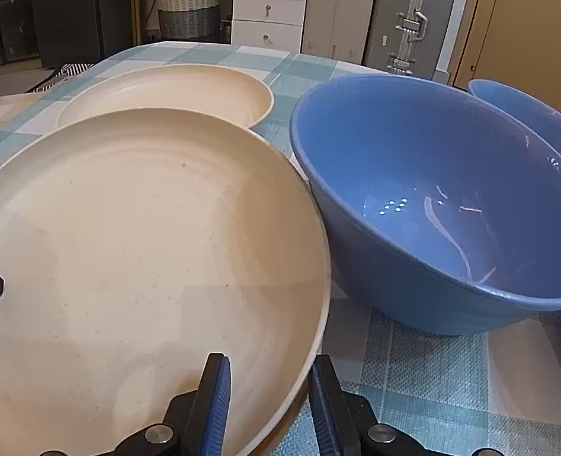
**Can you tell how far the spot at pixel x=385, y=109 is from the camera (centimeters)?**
roughly 21.0 centimeters

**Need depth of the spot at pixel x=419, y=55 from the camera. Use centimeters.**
roughly 154.4 centimeters

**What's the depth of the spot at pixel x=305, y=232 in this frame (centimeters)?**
roughly 14.4 centimeters

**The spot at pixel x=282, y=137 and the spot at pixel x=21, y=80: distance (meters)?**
roughly 2.519 meters

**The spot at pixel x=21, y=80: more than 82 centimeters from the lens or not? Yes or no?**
yes

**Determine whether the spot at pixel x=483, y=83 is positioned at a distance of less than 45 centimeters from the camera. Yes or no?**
yes

